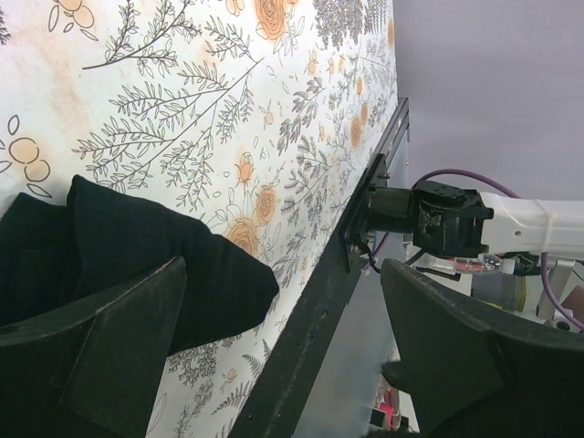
- Find the depth of the spot at <137, 260>. (Unit: inches) Roughly is fine.
- 5 in or so.
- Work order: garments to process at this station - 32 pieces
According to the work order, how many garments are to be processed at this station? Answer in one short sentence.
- The work order lists 32 pieces to process.
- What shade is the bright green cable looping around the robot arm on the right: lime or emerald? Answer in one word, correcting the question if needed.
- Purple
- Please report the distance between the lens and the surface at <583, 197>. (Unit: inches) Roughly is fine.
- About 25 in.
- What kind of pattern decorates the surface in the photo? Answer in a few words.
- Flowers and leafy branches
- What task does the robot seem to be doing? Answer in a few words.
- Handling or folding dark cloth
